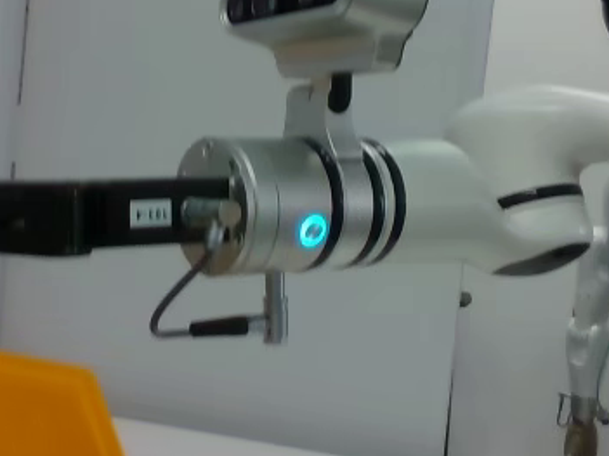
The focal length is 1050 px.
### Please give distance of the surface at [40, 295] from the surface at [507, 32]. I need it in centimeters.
201.3 centimeters

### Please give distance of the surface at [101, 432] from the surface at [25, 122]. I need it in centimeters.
45.5 centimeters

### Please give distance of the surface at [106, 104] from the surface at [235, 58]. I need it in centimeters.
12.2 centimeters

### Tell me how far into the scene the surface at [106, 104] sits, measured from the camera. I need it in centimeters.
91.0 centimeters

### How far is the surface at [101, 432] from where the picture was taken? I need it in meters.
0.542 meters

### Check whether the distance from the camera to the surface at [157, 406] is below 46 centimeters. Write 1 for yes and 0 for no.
0

